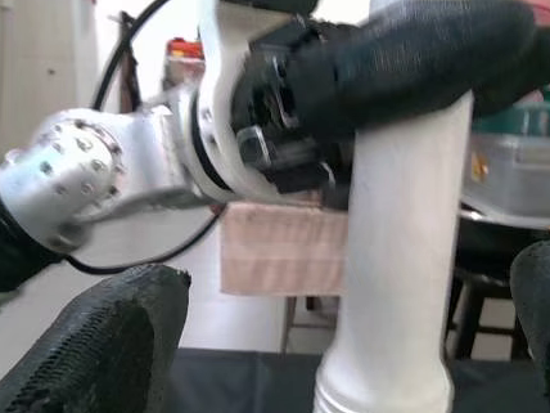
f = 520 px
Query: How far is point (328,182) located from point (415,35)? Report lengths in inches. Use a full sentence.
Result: The Euclidean distance from point (328,182) to point (415,35) measures 2.8 in.
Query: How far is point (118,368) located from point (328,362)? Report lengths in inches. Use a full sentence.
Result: The Euclidean distance from point (118,368) to point (328,362) measures 3.9 in.
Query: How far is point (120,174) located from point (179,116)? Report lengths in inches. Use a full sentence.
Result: The Euclidean distance from point (120,174) to point (179,116) measures 1.7 in.
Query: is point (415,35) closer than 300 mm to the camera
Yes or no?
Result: yes
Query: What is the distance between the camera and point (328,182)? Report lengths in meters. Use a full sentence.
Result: From the lens, point (328,182) is about 0.178 m away.
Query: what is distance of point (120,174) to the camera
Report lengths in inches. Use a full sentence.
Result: From the lens, point (120,174) is about 9.6 in away.
